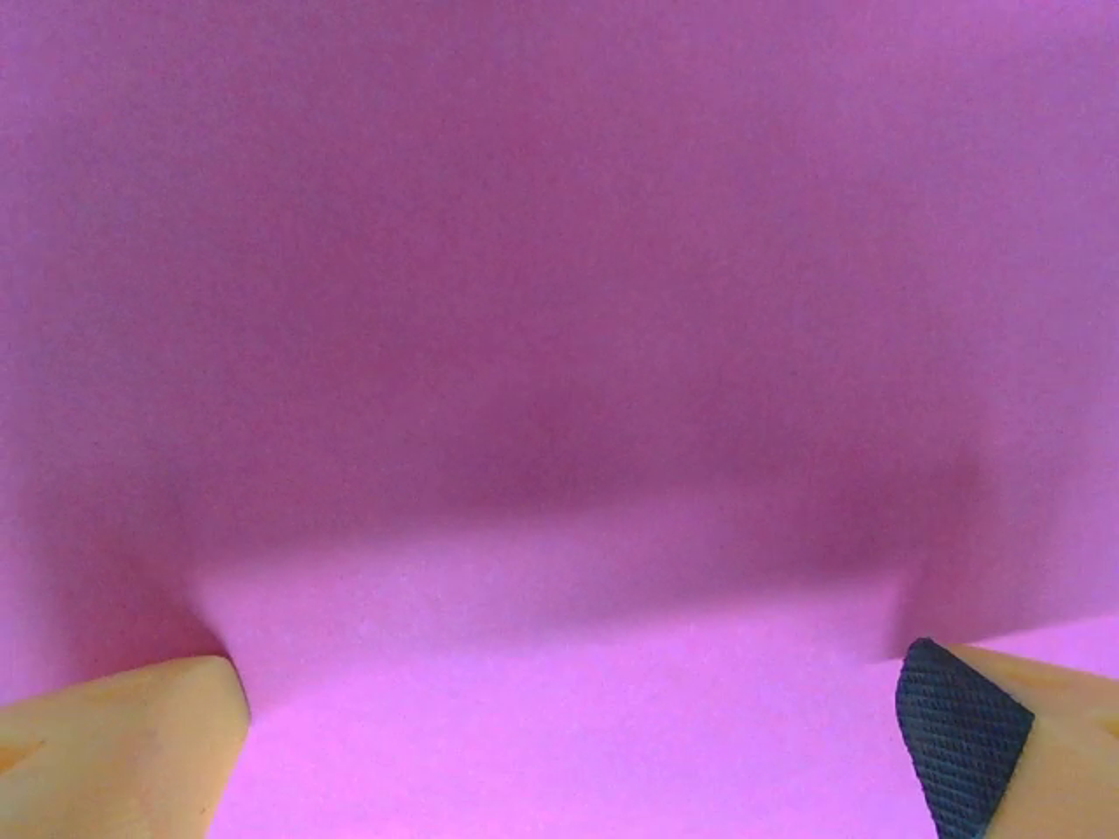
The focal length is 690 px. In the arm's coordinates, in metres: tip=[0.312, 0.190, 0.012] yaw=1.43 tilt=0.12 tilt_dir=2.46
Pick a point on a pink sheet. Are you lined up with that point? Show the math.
Pink sheet: at (560, 350)
Going straight down, the gripper lands at: (572, 668)
Offset right in the image: about -0.001 m
Offset up in the image: about 0.045 m
Image right, in the arm's axes = (cos(yaw), sin(yaw)) = (cos(1.43), sin(1.43)) = (0.140, 0.990)
Image up, in the arm's axes = (-sin(yaw), cos(yaw)) = (-0.990, 0.140)
Move = offset right * image right + offset up * image up = -0.001 * (0.140, 0.990) + 0.045 * (-0.990, 0.140) = (-0.045, 0.005) m
Goal = tip + move = (0.312, 0.190) + (-0.045, 0.005) = (0.267, 0.195) m
Distance to move = sqrt((-0.045)^2 + 0.005^2) = 0.045 m
Lined up (within 0.02 m)? 0.045 >= 0.02, so no
